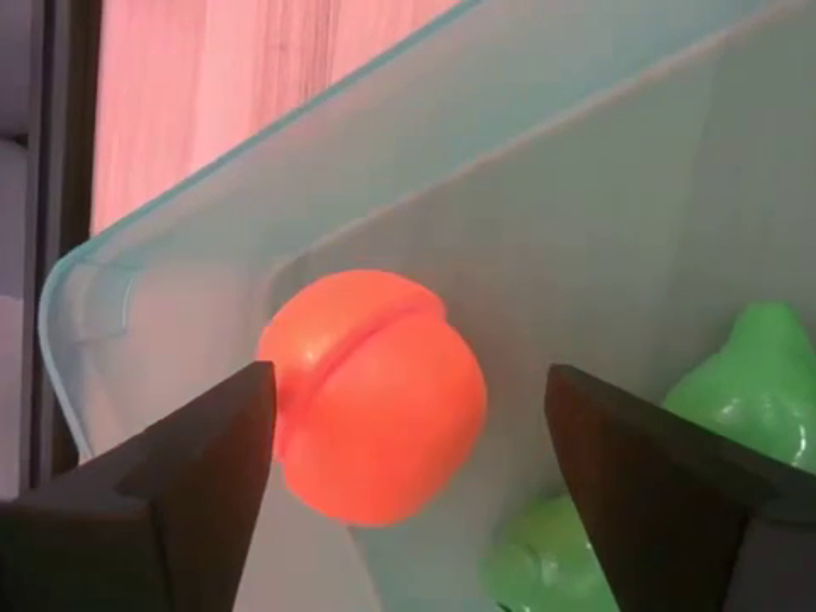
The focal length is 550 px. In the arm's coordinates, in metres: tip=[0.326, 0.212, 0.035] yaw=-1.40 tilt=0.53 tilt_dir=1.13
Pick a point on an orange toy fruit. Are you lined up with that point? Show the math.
Orange toy fruit: at (379, 379)
Spot straight below the gripper: (418, 394)
Offset right in the image ≈ -0.004 m
Offset up in the image ≈ 0.004 m
Image right, in the arm's axes = (cos(yaw), sin(yaw)) = (cos(-1.40), sin(-1.40)) = (0.170, -0.985)
Image up, in the arm's axes = (-sin(yaw), cos(yaw)) = (0.985, 0.170)
Move = offset right × image right + offset up × image up = -0.004 × (0.170, -0.985) + 0.004 × (0.985, 0.170) = (0.003, 0.005) m
Goal = tip + move = (0.326, 0.212) + (0.003, 0.005) = (0.329, 0.217) m
Distance to move = √(0.003² + 0.005²) = 0.006 m
Lined up (within 0.02 m)? 0.006 < 0.02, so yes
